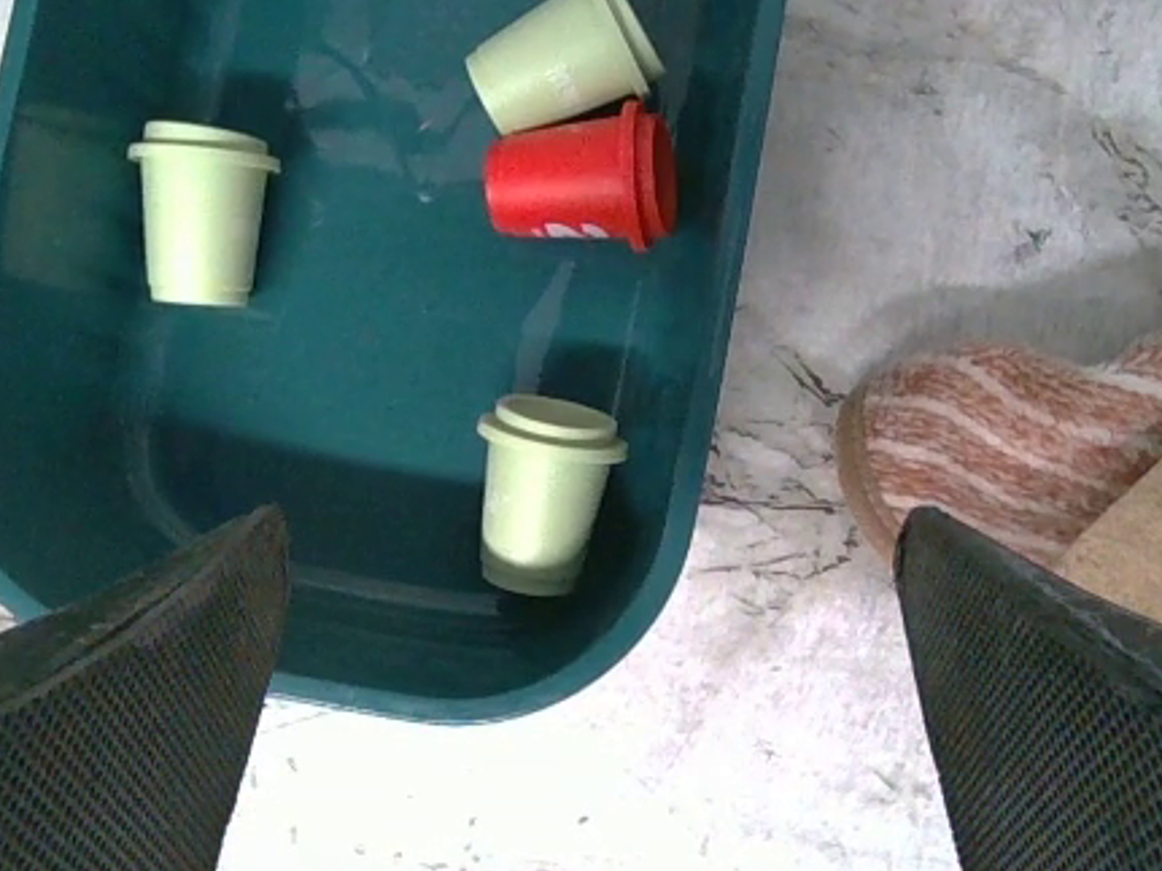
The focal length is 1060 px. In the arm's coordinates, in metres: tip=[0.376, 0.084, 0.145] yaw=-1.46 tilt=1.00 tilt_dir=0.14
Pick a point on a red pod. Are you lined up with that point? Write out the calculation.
Red pod: pixel (581, 179)
Going straight down, the gripper lands at: (609, 547)
Offset right in the image ~ -0.005 m
Offset up in the image ~ 0.088 m
Image right, in the arm's axes = (cos(yaw), sin(yaw)) = (cos(-1.46), sin(-1.46)) = (0.111, -0.994)
Image up, in the arm's axes = (-sin(yaw), cos(yaw)) = (0.994, 0.111)
Move = offset right * image right + offset up * image up = -0.005 * (0.111, -0.994) + 0.088 * (0.994, 0.111) = (0.087, 0.015) m
Target = tip + move = (0.376, 0.084) + (0.087, 0.015) = (0.463, 0.099) m
Length of the move = sqrt(0.087**2 + 0.015**2) = 0.088 m
Lined up (within 0.02 m)? 0.088 >= 0.02, so no
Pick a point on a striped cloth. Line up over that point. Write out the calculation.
Striped cloth: pixel (1012, 438)
Going straight down, the gripper lands at: (609, 547)
Offset right in the image ~ 0.096 m
Offset up in the image ~ 0.025 m
Image right, in the arm's axes = (cos(yaw), sin(yaw)) = (cos(-1.46), sin(-1.46)) = (0.111, -0.994)
Image up, in the arm's axes = (-sin(yaw), cos(yaw)) = (0.994, 0.111)
Move = offset right * image right + offset up * image up = 0.096 * (0.111, -0.994) + 0.025 * (0.994, 0.111) = (0.036, -0.093) m
Target = tip + move = (0.376, 0.084) + (0.036, -0.093) = (0.412, -0.009) m
Length of the move = sqrt(0.036**2 + (-0.093)**2) = 0.100 m
Lined up to begin with (within 0.02 m)? 0.100 >= 0.02, so no
